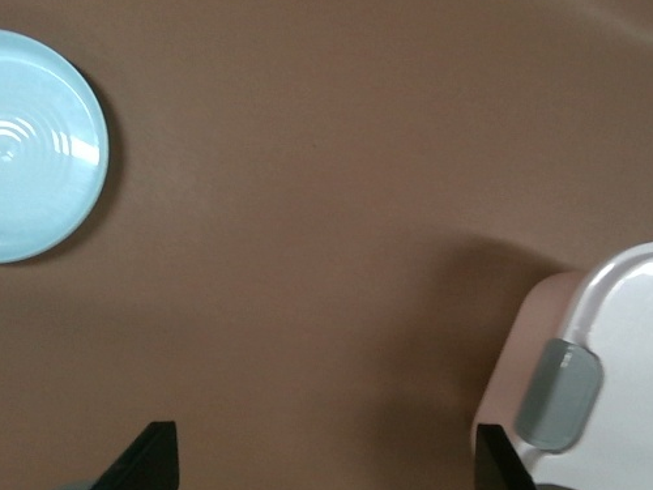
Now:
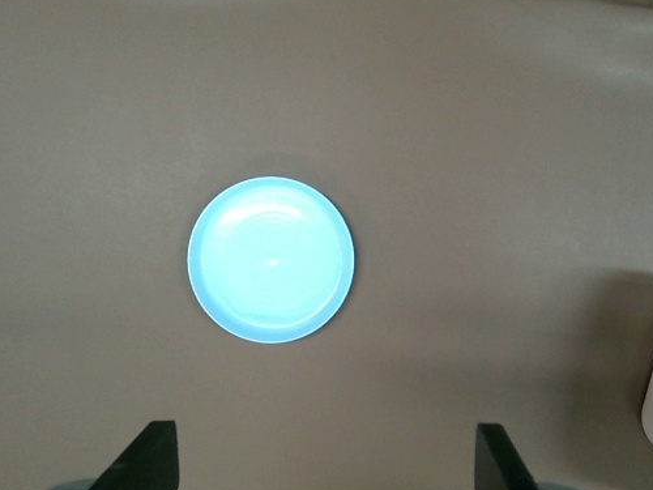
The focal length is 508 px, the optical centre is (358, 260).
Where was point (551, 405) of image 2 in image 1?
[359, 402]
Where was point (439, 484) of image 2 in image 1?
[193, 489]
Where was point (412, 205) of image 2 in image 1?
[205, 108]
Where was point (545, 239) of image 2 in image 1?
[378, 180]
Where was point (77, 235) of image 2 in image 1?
out of view
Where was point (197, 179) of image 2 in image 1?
out of view
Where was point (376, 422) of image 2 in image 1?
[116, 394]
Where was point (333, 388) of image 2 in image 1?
[62, 340]
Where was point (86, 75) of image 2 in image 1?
out of view
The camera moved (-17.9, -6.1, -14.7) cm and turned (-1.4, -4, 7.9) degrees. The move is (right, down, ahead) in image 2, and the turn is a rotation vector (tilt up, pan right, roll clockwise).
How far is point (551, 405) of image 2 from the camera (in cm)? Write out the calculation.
Same point in image 1: (359, 402)
Lens distortion: small
With the camera's turn undone = (359, 402) rotated by (1.4, 4, -7.9) degrees = (413, 385)
Parallax in x = 413 − 551 = -138 px
Pixels from centre = 413 − 358 = 55 px
Depth = (focal length × move right − pixels from centre × move ahead) ÷ parallax = (508 × (-17.9) − 55 × (-14.7)) ÷ (-138) = (-9093.2 − (-808.5)) ÷ (-138) = -8284.7 ÷ (-138) = 60.0 cm
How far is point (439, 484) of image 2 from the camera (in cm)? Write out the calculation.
Same point in image 1: (193, 489)
Lens distortion: small
With the camera's turn undone = (193, 489) rotated by (1.4, 4, -7.9) degrees = (264, 488)
Parallax in x = 264 − 439 = -175 px
Pixels from centre = 264 − 358 = -94 px
Depth = (focal length × move right − pixels from centre × move ahead) ÷ parallax = (508 × (-17.9) − (-94) × (-14.7)) ÷ (-175) = (-9093.2 − 1381.8) ÷ (-175) = -10475 ÷ (-175) = 59.9 cm
